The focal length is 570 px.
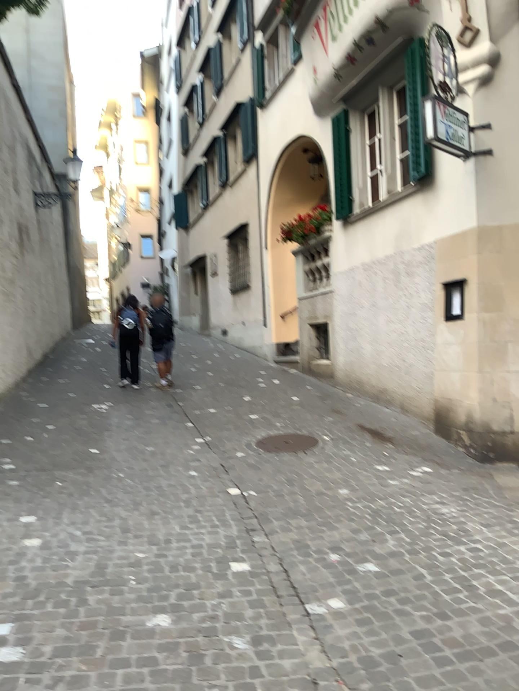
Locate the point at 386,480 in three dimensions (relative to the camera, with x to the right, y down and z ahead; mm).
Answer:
(1077, 1200, 4824)

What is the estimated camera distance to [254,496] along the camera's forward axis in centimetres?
452

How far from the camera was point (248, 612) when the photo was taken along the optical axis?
2760 mm

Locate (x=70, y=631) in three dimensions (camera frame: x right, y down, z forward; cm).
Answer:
(-83, 130, 254)

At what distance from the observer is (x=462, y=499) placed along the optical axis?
430 centimetres

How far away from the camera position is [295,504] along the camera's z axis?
4.32 m

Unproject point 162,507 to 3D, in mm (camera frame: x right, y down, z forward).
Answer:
(-709, 1252, 4234)

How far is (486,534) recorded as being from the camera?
361cm

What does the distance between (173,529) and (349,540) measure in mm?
1153

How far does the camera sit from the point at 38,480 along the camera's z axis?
484 centimetres

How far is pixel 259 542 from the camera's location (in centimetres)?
362

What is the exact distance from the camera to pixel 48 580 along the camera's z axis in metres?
3.02

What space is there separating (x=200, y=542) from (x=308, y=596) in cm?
92

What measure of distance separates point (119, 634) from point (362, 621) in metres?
1.10

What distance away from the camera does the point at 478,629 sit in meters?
2.53
